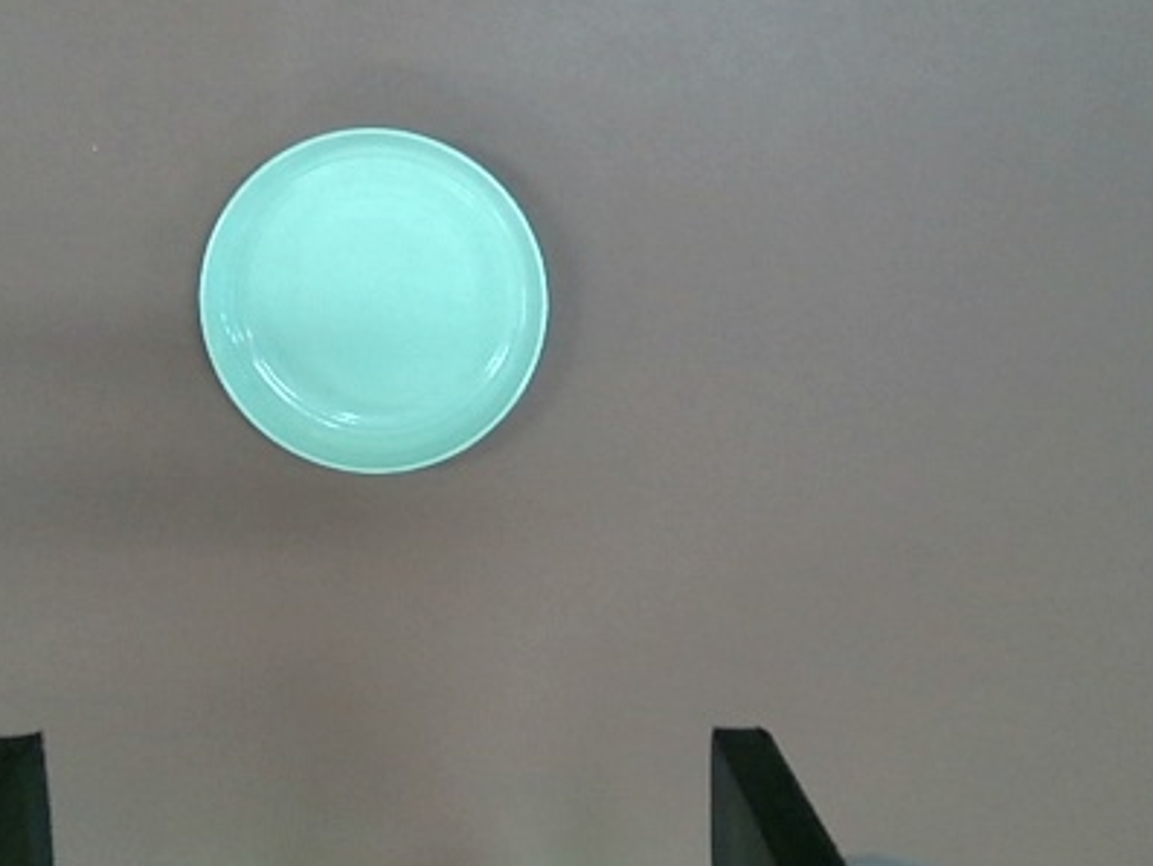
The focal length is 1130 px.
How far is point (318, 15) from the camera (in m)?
0.64
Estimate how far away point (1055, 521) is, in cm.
67.6
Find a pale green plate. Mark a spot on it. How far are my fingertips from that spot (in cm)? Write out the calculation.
Where the fingertips would meet: at (379, 751), depth ~ 16.4 cm
Pale green plate: at (373, 271), depth ~ 65.7 cm
Ahead = object depth - fingertip depth = 65.7 - 16.4 = 49.3 cm
Right of the fingertips ~ -3.6 cm
Down from the fingertips ~ -10.1 cm
Straight-line distance = sqrt(ahead**2 + right**2 + down**2) = sqrt(49.3**2 + (-3.6)**2 + (-10.1)**2) = 50.5 cm
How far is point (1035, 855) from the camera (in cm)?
71.6
